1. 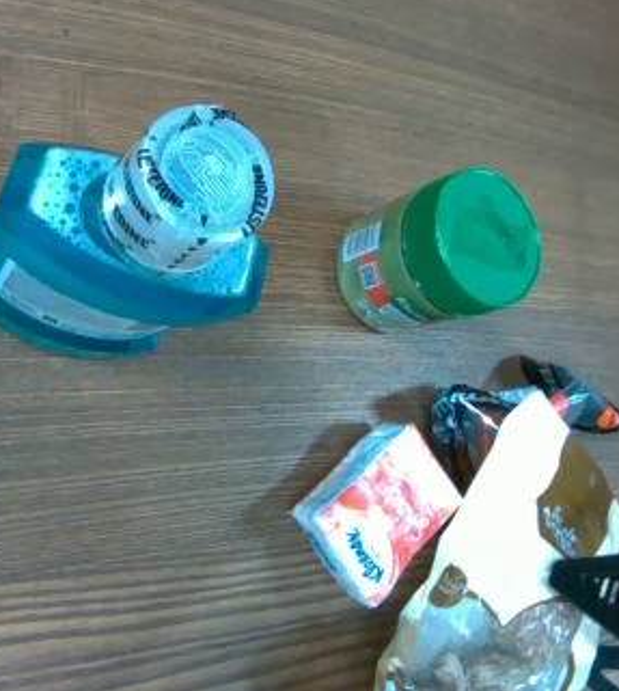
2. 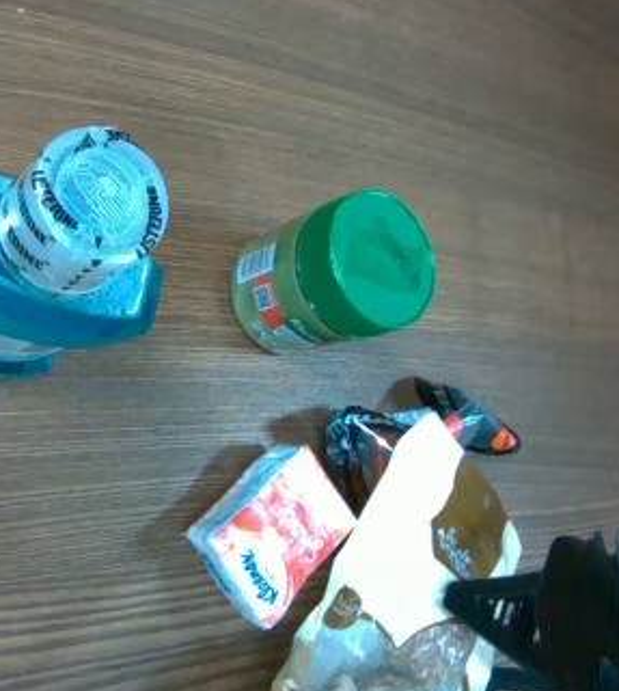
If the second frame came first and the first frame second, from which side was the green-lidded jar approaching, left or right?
Left
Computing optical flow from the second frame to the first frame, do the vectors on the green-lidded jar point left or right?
Right
